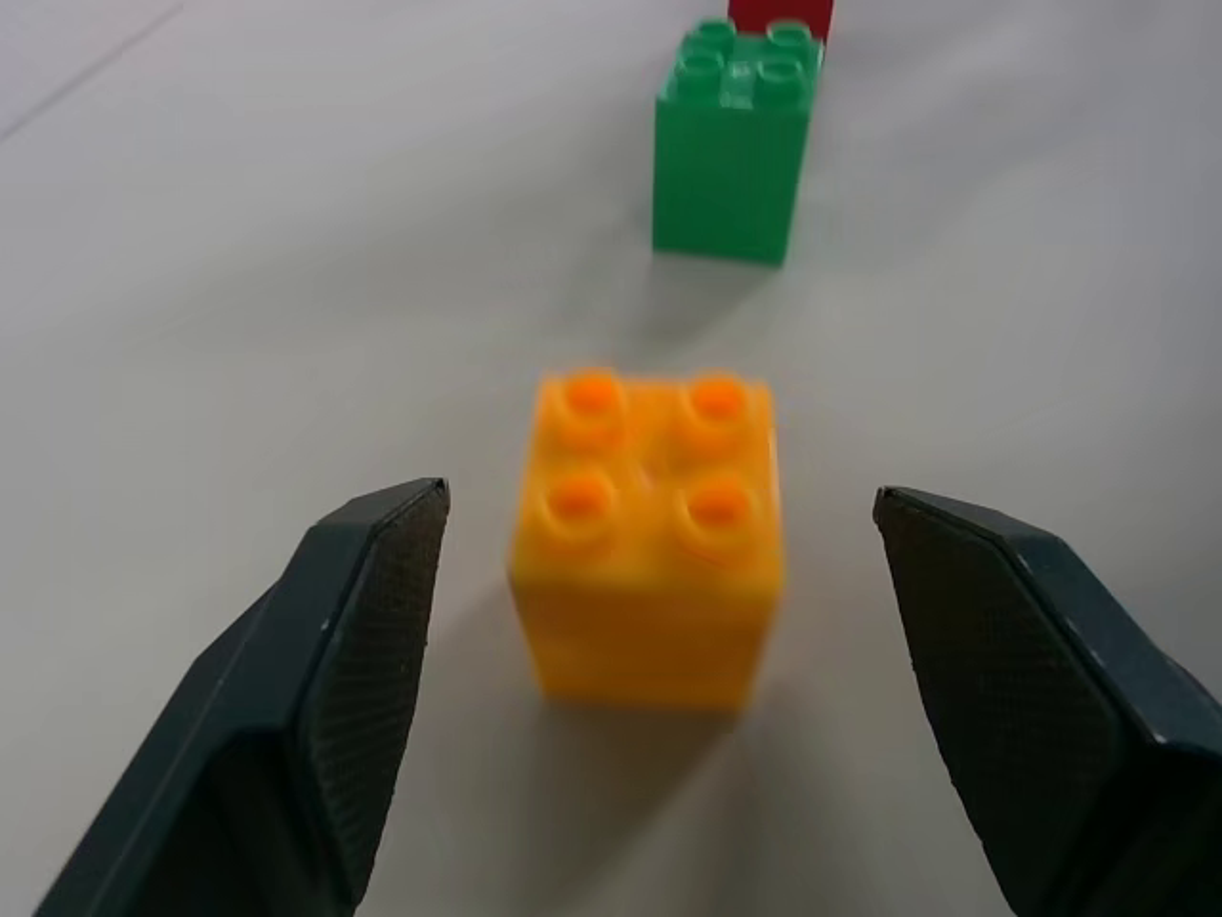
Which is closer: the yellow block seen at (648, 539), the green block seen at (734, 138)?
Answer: yellow block
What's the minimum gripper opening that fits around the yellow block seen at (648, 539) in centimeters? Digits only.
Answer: 2.9
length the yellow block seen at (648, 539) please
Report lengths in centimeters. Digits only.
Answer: 4.5
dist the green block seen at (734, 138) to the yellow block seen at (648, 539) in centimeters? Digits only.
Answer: 9.8
